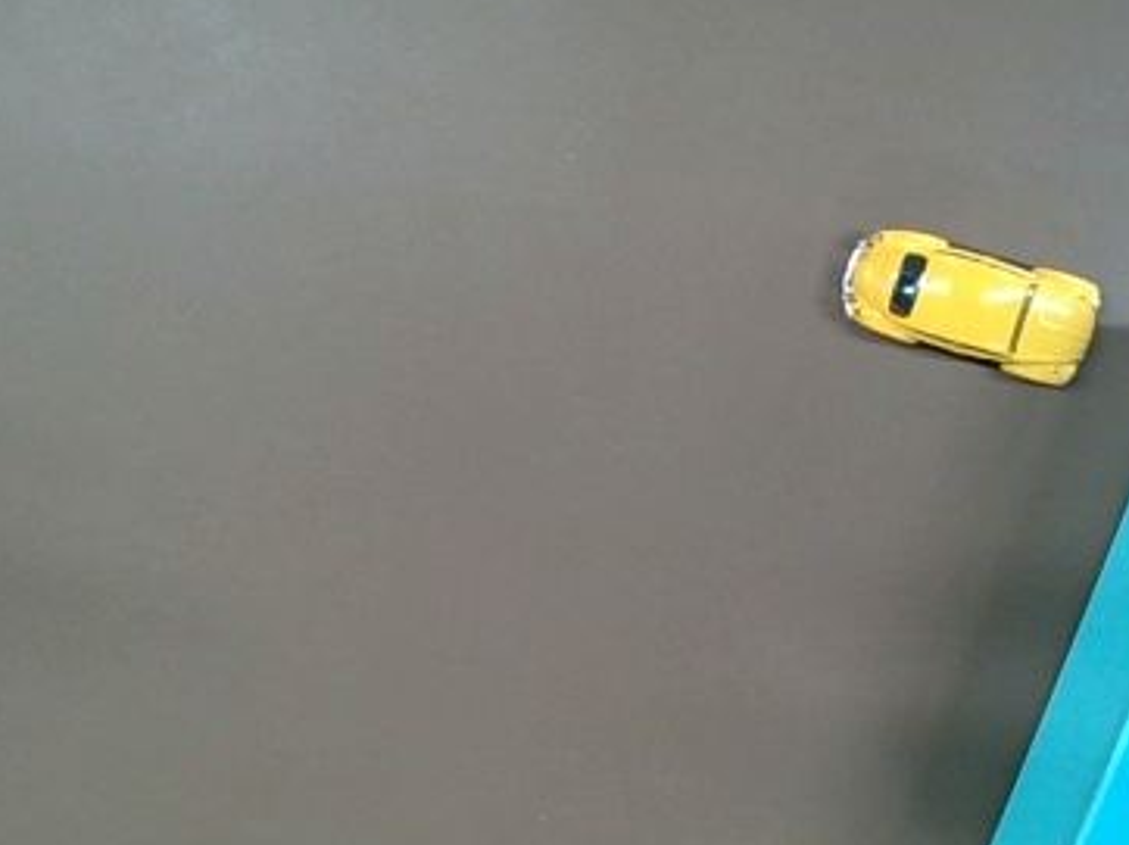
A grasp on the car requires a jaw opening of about 4 centimeters.
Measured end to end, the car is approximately 11 centimeters.
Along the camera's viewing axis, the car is 51 centimeters out.
